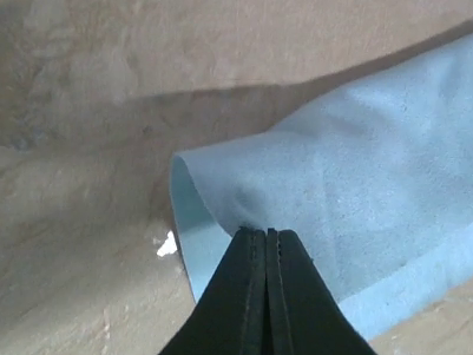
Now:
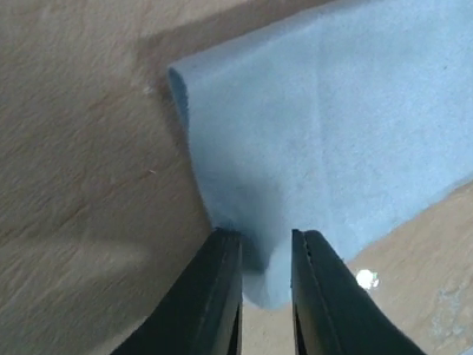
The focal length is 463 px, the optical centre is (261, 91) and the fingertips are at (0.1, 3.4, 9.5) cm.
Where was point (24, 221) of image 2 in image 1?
[61, 340]
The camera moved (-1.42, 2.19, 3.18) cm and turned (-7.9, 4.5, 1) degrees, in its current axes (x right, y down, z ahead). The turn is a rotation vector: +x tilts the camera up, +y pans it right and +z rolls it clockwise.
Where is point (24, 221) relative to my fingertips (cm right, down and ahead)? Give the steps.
Match in image 1: (61, 340)
Lens distortion: small
With the camera's turn undone = (61, 340) rotated by (7.9, -4.5, -1) degrees = (34, 274)
Shift in y = 274 − 221 = 53 px
Pixels from centre = 274 − 91 = 183 px
Depth = (focal length × move down − pixels from centre × move ahead) ÷ shift = (463 × 2.19 − 183 × 3.18) ÷ 53 = (1013.97 − 581.94) ÷ 53 = 432.03 ÷ 53 = 8.2 cm
Right of the camera = (x − centre x) × depth ÷ focal length = (24 − 261) × 8.2 ÷ 463 = -4.2 cm
Down from the camera = (y − centre y) × depth ÷ focal length = (221 − 91) × 8.2 ÷ 463 = 2.3 cm
From the fingertips = (right, down, depth) − fingertips = (-4.2, 2.3, 8.2) − (0.1, 3.4, 9.5) = (-4.3, -1.1, -1.3) cm
Would the fingertips close on that exact spot? maybe
